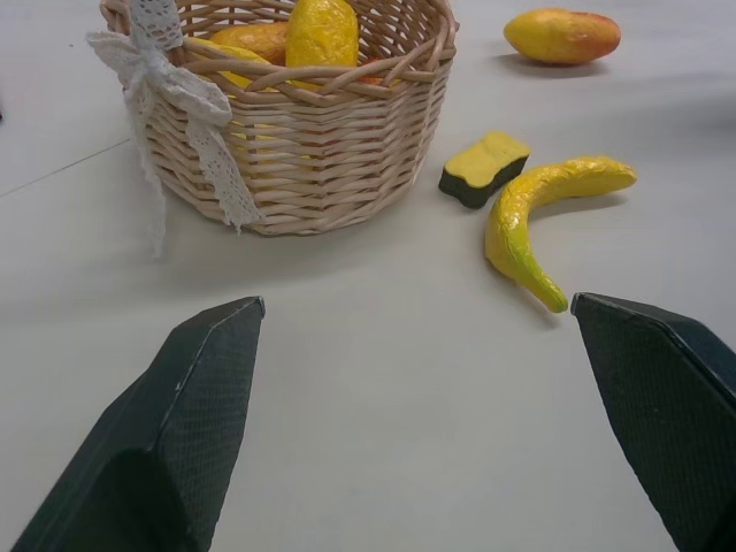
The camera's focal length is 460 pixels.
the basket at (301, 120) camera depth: 20.7 centimetres
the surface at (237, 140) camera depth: 21.4 centimetres
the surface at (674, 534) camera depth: 6.8 centimetres
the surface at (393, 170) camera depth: 25.8 centimetres
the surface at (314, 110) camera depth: 20.5 centimetres
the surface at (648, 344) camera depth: 7.6 centimetres
